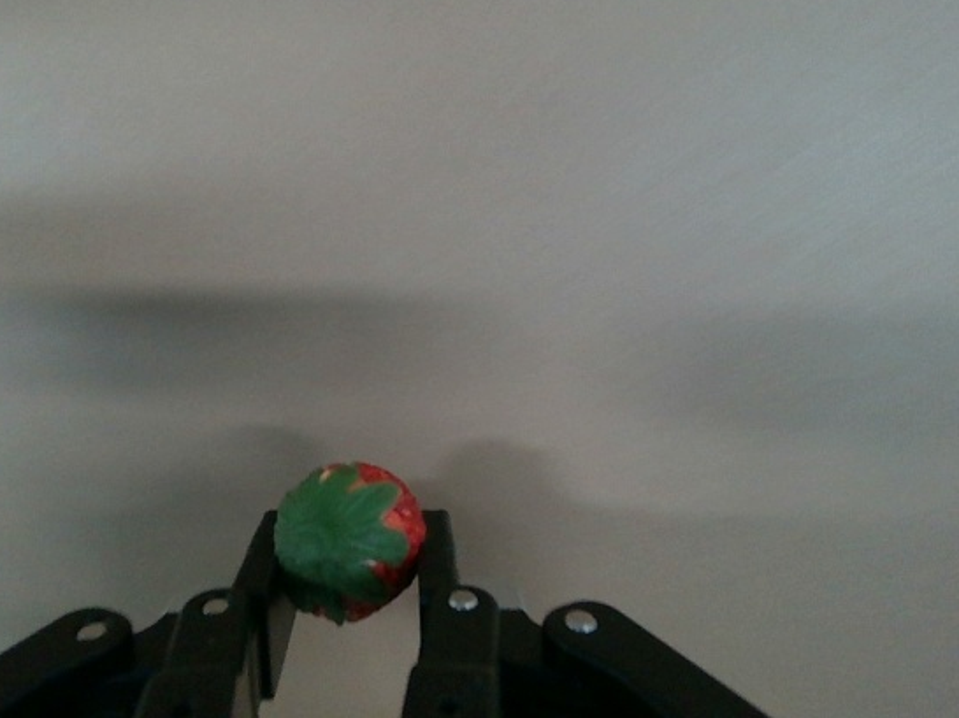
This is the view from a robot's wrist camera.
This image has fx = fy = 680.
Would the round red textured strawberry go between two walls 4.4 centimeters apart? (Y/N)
Y

